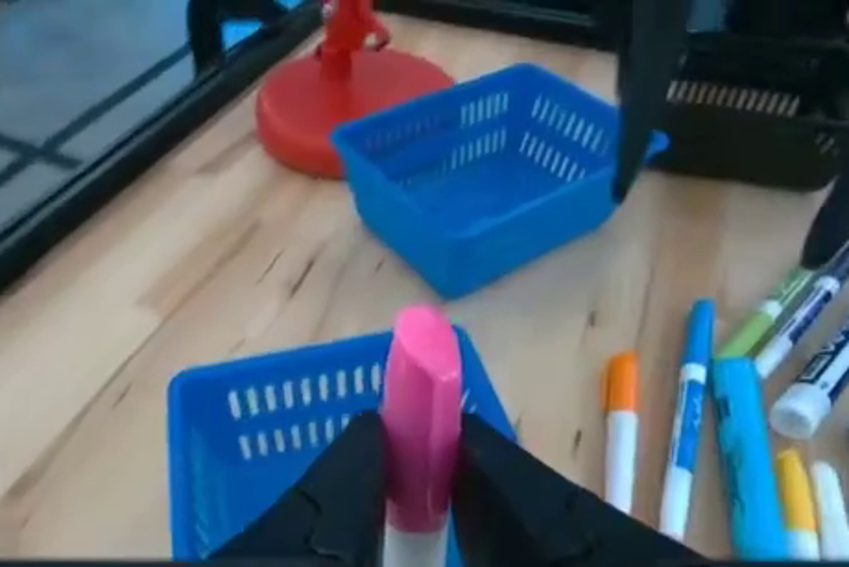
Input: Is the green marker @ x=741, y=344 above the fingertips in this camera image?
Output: Yes.
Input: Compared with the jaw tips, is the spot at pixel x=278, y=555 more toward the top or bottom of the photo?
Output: The spot at pixel x=278, y=555 is closer to the bottom edge than the jaw tips.
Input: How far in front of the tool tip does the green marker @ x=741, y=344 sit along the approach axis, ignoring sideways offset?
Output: About 0.17 m along the axis.
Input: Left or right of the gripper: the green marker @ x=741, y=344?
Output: The green marker @ x=741, y=344? right.
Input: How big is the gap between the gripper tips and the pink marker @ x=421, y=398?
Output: About 0.02 m from the pink marker @ x=421, y=398.
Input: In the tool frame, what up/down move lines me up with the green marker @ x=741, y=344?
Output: It's 0.05 m down.
